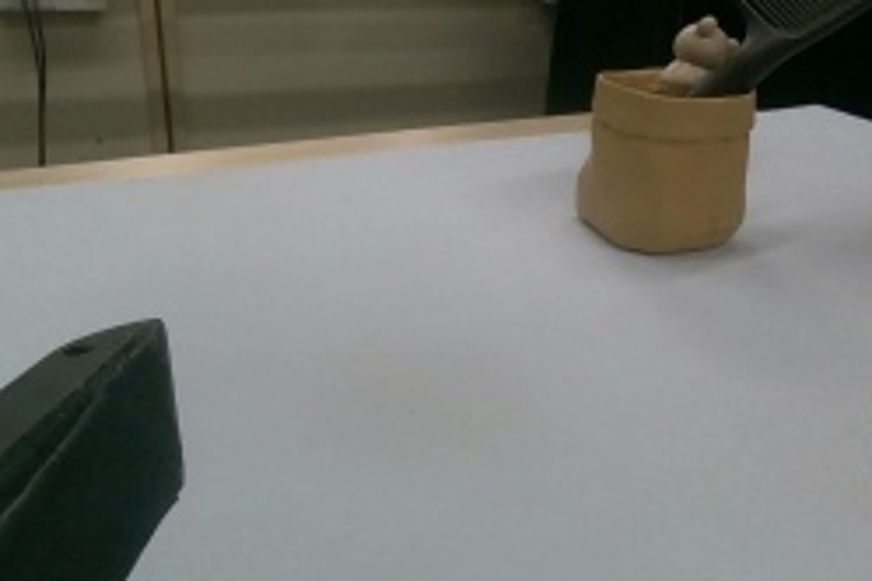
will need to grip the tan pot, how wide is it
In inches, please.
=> 2.9 in.
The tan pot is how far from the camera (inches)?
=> 14.0 in.
